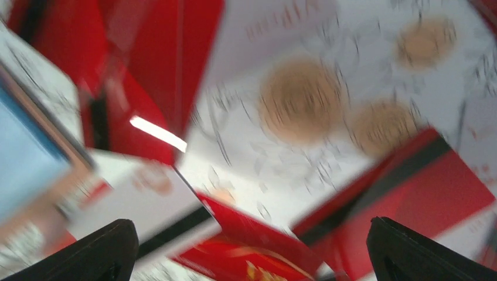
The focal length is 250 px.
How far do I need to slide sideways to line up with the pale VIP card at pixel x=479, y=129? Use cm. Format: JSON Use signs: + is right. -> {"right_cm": 9.9}
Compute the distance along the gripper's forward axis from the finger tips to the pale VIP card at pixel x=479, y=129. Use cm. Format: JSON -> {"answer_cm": 3.4}
